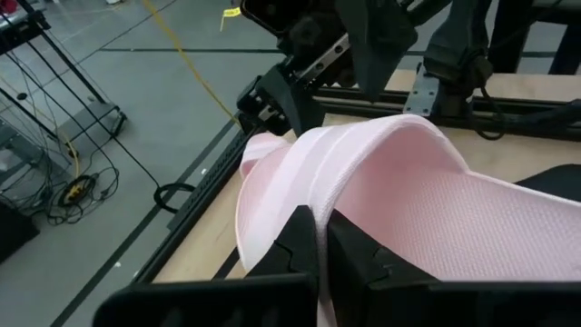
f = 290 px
further back: the spot at (61, 191) or the spot at (118, 29) ... spot at (118, 29)
the spot at (270, 207) depth from viewpoint (metres) ... 0.13
direct distance the spot at (100, 82)–the spot at (121, 43) (metres) ... 1.10
the spot at (93, 62) depth estimate (metres) ... 4.03
depth of the spot at (242, 270) (metres) ... 0.45
the spot at (100, 82) range from camera (metres) ... 3.49
the spot at (93, 62) to the spot at (118, 29) straight line (metres) ... 0.70
direct distance the spot at (270, 207)–the spot at (242, 270) (metres) ... 0.35
